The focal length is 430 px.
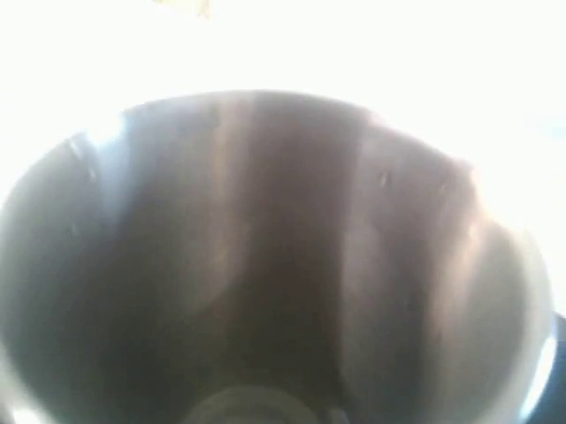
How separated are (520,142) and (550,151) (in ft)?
0.071

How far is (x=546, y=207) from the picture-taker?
0.279 metres

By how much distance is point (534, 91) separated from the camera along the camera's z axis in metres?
0.398

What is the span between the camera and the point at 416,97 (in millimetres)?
411

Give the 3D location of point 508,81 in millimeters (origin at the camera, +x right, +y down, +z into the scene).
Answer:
(211, -103, 408)

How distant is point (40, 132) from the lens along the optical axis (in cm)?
32.5

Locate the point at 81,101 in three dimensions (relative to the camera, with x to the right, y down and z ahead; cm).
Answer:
(-16.9, -7.7, 37.1)

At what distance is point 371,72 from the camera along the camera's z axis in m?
0.460

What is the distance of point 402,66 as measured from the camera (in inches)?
18.37

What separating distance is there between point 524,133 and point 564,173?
0.193ft

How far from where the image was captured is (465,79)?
1.417ft

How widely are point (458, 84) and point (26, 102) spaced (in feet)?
1.298

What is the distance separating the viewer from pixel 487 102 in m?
0.408

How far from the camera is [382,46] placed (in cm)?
47.1

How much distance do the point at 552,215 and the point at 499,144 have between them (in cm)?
8.8

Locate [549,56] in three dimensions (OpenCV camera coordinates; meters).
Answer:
(0.232, -0.118, 0.380)
